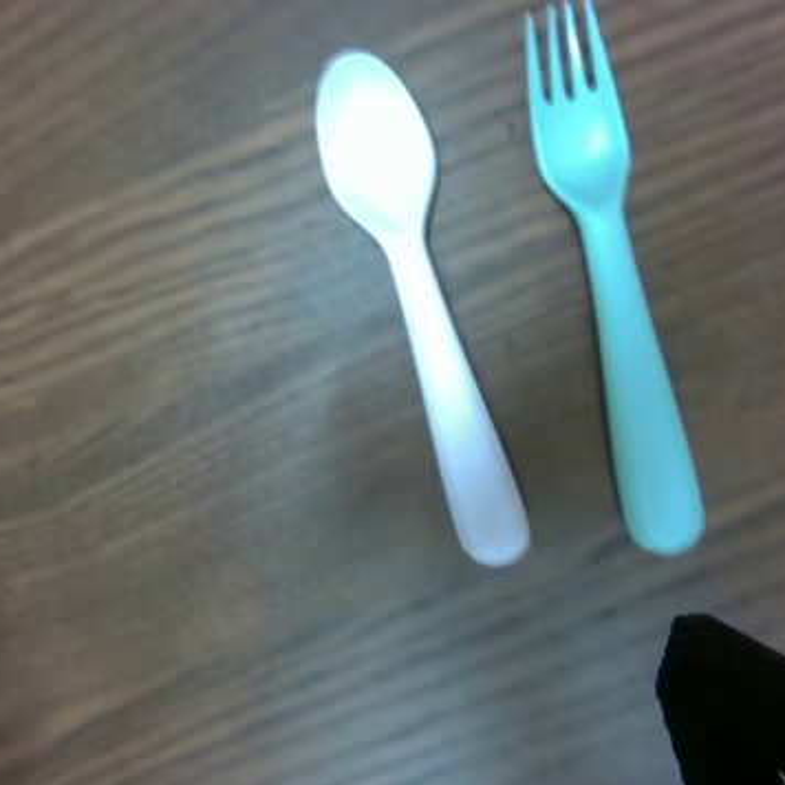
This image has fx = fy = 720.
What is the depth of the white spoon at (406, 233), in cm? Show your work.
Physical size ~ 15.9 cm
Endpoints: (340, 53), (523, 552)
Size in the image = sqrt((523 - 340)**2 + (552 - 53)**2) = 531 px
Depth = focal length * physical size / size in the image = 720 * 15.9 / 531 = 21.6 cm
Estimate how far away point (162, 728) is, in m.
0.26
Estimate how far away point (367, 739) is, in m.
0.24
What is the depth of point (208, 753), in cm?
25.7
